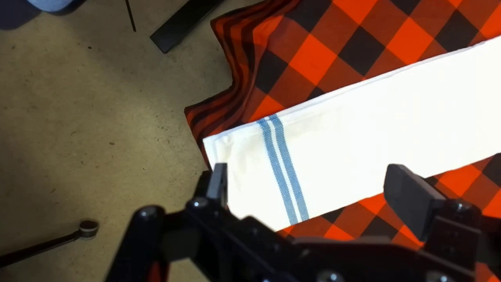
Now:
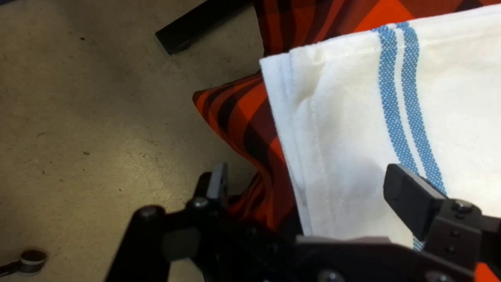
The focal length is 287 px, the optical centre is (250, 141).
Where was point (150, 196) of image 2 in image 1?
[168, 171]
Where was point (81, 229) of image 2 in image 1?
[119, 201]
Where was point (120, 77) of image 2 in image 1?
[127, 77]
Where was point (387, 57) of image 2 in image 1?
[266, 134]
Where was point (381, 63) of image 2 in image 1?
[264, 137]
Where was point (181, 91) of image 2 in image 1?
[179, 81]
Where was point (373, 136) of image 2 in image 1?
[264, 173]
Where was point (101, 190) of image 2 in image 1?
[129, 171]
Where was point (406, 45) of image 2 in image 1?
[275, 127]
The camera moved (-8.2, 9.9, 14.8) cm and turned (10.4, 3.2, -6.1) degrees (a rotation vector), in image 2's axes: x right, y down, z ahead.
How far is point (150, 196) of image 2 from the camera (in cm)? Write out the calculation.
In image 1: (168, 171)
Lens distortion: small
Corrected for the turn = (168, 171) rotated by (-10.4, -3.2, 6.1) degrees = (141, 216)
Parallax in y = 216 − 196 = 20 px
Pixels from centre = 216 − 141 = 75 px
Depth = (focal length × move down − pixels from centre × move ahead) / parallax = (287 × 9.9 − 75 × 14.8) / 20 = (2841.3 − 1110) / 20 = 1731.3 / 20 = 86.6 cm
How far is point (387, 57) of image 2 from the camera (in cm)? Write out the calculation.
In image 1: (266, 134)
Lens distortion: small
Corrected for the turn = (266, 134) rotated by (-10.4, -3.2, 6.1) degrees = (248, 187)
Parallax in x = 248 − 387 = -139 px
Pixels from centre = 248 − 250 = -2 px
Depth = (focal length × move right − pixels from centre × move ahead) / parallax = (287 × (-8.2) − (-2) × 14.8) / (-139) = (-2353.4 − (-29.6)) / (-139) = -2323.8 / (-139) = 16.7 cm
